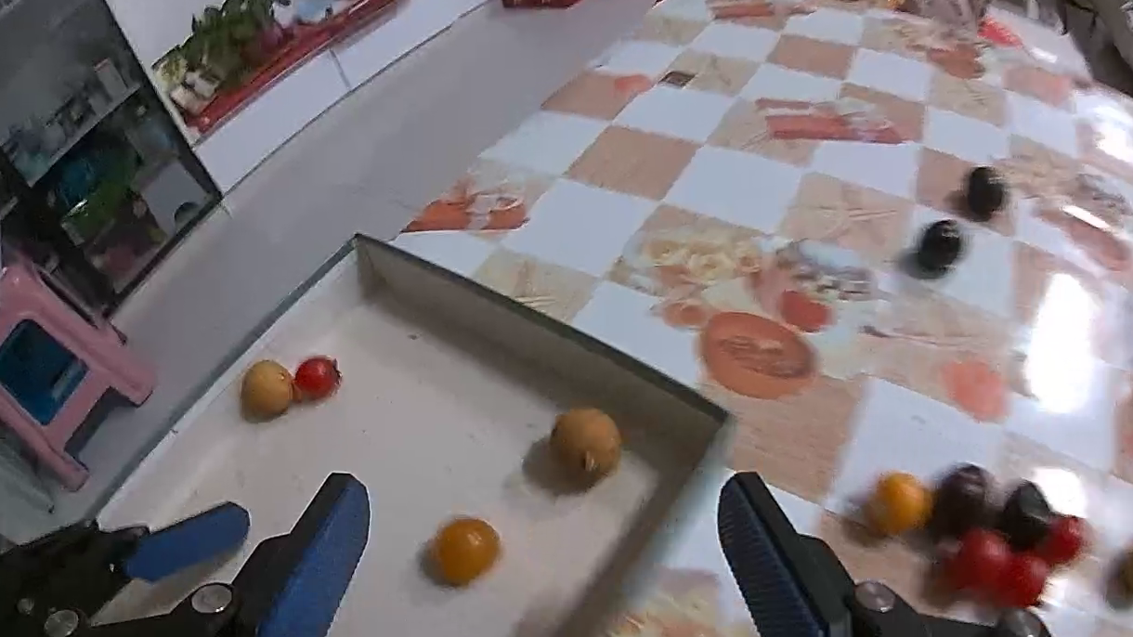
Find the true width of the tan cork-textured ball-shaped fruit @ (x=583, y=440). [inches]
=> 1.0 inches
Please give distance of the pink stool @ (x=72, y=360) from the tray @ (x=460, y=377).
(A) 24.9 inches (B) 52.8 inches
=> (B)
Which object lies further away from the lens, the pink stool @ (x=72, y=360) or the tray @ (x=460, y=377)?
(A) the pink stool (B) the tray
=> (A)
